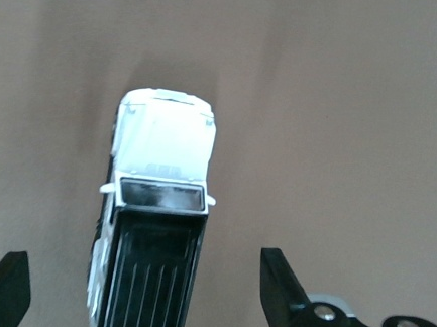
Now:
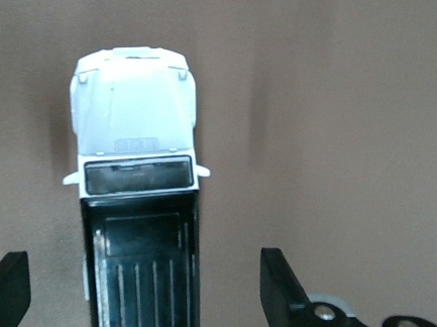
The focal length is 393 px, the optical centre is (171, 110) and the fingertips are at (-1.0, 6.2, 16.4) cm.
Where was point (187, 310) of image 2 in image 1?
[179, 309]
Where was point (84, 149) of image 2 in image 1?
[121, 166]
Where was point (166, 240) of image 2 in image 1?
[176, 250]
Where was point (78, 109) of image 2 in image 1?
[122, 132]
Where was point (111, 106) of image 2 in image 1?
[150, 136]
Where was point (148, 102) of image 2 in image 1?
[179, 138]
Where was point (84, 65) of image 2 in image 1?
[134, 98]
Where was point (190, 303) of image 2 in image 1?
[182, 304]
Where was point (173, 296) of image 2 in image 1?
[170, 296]
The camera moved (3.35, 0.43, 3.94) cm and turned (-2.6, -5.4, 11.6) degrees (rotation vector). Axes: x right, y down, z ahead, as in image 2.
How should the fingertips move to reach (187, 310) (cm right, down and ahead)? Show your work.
Same point in image 1: (179, 309)
Lens distortion: small
Without the rotation = (179, 309) rotated by (2.6, 5.4, -11.6) degrees = (253, 280)
Parallax in x = 253 − 187 = 66 px
Pixels from centre = 253 − 171 = 82 px
Depth = (focal length × move right − pixels from centre × move ahead) ÷ parallax = (393 × 3.35 − 82 × 3.94) ÷ 66 = (1316.55 − 323.08) ÷ 66 = 993.47 ÷ 66 = 15.1 cm
Right of the camera = (x − centre x) × depth ÷ focal length = (187 − 171) × 15.1 ÷ 393 = 0.6 cm
Down from the camera = (y − centre y) × depth ÷ focal length = (310 − 110) × 15.1 ÷ 393 = 7.7 cm
Offset = (right, down, depth) − fingertips = (0.6, 7.7, 15.1) − (-1.0, 6.2, 16.4) = (1.6, 1.5, -1.3) cm
Would closing now pinch that exact spot? maybe
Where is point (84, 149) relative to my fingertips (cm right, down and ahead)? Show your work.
Same point in image 1: (121, 166)
Lens distortion: small
Without the rotation = (121, 166) rotated by (2.6, 5.4, -11.6) degrees = (169, 153)
Parallax in x = 169 − 84 = 85 px
Pixels from centre = 169 − 171 = -2 px
Depth = (focal length × move right − pixels from centre × move ahead) ÷ parallax = (393 × 3.35 − (-2) × 3.94) ÷ 85 = (1316.55 − (-7.88)) ÷ 85 = 1324.43 ÷ 85 = 15.6 cm
Right of the camera = (x − centre x) × depth ÷ focal length = (84 − 171) × 15.6 ÷ 393 = -3.5 cm
Down from the camera = (y − centre y) × depth ÷ focal length = (149 − 110) × 15.6 ÷ 393 = 1.5 cm
Offset = (right, down, depth) − fingertips = (-3.5, 1.5, 15.6) − (-1.0, 6.2, 16.4) = (-2.5, -4.7, -0.8) cm
Would closing now pinch that exact spot? no
